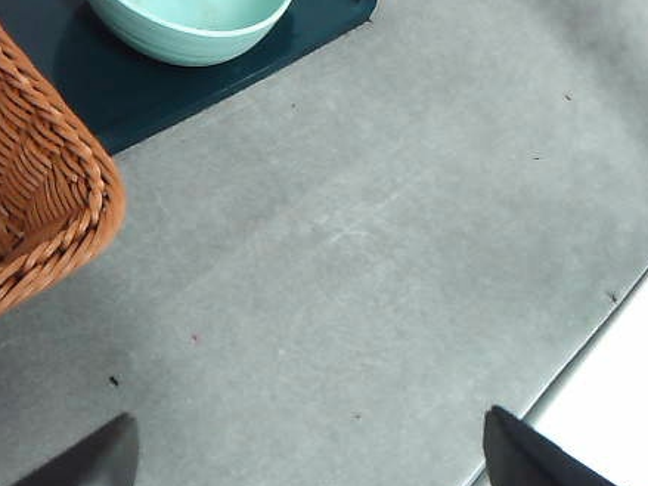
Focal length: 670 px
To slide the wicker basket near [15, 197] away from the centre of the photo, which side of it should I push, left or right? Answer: right
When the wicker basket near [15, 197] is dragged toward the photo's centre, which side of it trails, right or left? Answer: left
